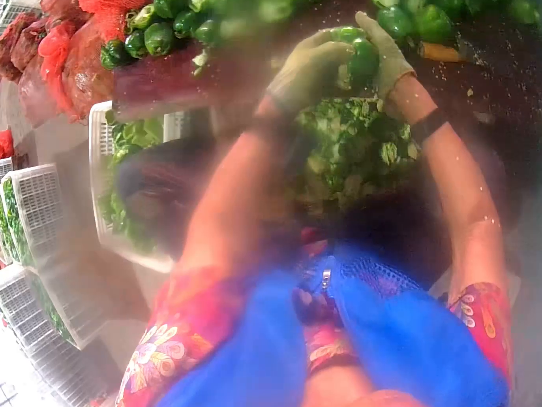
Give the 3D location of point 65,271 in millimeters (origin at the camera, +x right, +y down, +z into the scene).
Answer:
(-1022, 353, 865)

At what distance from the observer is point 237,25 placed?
0.363 m

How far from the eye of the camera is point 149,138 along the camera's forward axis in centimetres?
61.0

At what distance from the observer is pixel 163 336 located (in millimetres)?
172

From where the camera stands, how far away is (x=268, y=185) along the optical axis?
0.279 meters

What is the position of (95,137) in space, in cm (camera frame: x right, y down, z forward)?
(-56.9, -22.1, 62.5)

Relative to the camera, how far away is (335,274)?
26.7 centimetres

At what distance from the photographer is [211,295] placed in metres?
0.217

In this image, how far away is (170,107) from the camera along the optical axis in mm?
454

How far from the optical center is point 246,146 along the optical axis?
0.300 metres

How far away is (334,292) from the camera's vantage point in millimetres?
234

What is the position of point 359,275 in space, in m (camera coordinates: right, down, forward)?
(0.106, 0.084, 0.265)
